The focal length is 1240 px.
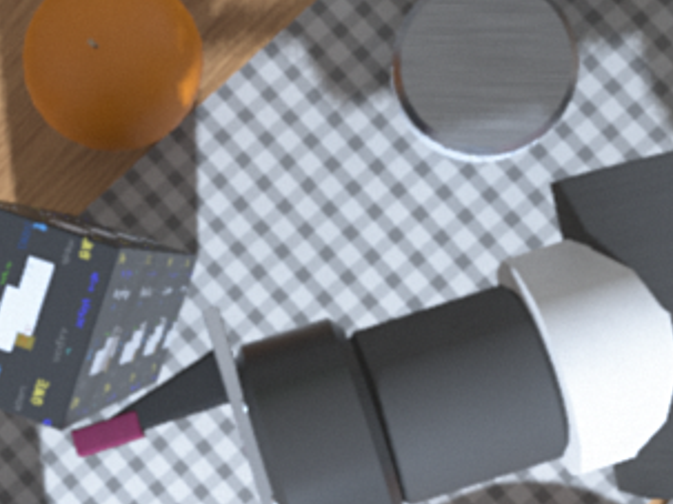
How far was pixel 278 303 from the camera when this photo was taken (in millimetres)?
607

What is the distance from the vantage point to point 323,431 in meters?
0.394

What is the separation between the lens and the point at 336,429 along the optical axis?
1.293ft

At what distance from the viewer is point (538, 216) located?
605 millimetres

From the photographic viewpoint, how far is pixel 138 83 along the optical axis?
53.9cm

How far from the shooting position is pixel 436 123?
0.572 metres

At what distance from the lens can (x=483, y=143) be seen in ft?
1.874

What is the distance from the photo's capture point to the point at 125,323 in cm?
46.8

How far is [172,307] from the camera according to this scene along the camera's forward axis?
1.886 feet
